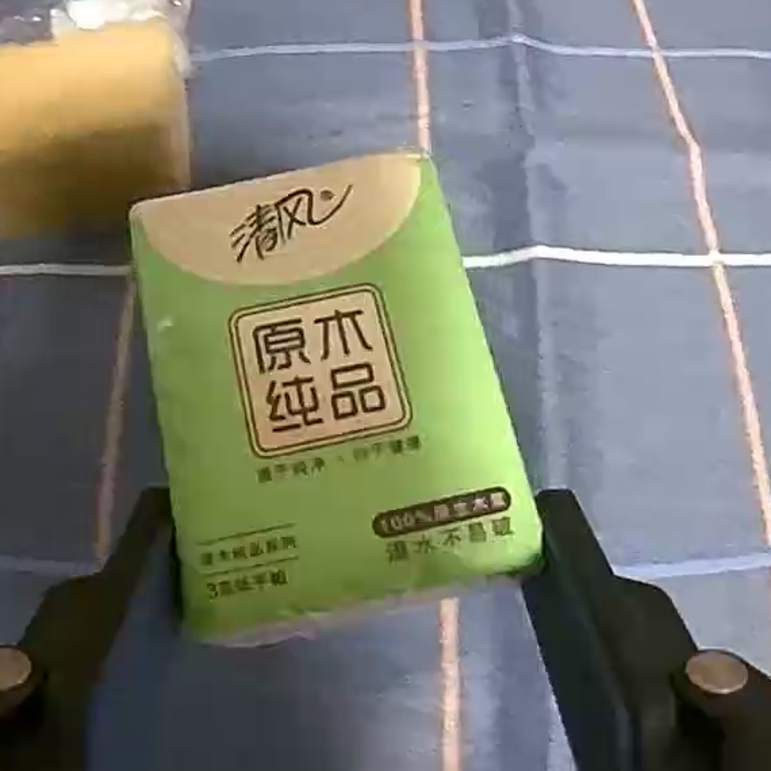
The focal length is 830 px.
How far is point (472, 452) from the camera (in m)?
0.108
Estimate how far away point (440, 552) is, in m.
0.103
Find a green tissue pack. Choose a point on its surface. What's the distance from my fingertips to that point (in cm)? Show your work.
Where the fingertips would meet: at (358, 522), depth: about 12.9 cm
Green tissue pack: at (338, 434), depth: about 10.9 cm
Forward = object depth - fingertip depth = 10.9 - 12.9 = -2.0 cm
Right of the fingertips: about -0.3 cm
Down from the fingertips: about -1.8 cm
Straight-line distance = sqrt(forward^2 + right^2 + down^2) = sqrt((-2.0)^2 + (-0.3)^2 + (-1.8)^2) = 2.7 cm
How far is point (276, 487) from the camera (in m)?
0.106
